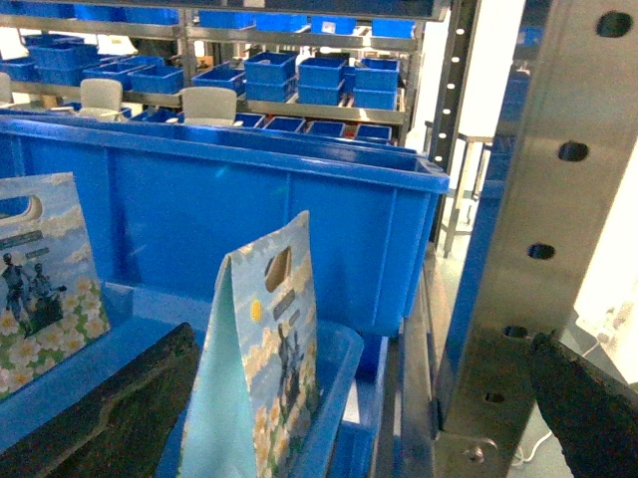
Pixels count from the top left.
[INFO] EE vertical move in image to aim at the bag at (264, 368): Down.
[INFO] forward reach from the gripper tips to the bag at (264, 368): 7 cm.
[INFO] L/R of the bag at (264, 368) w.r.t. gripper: Left.
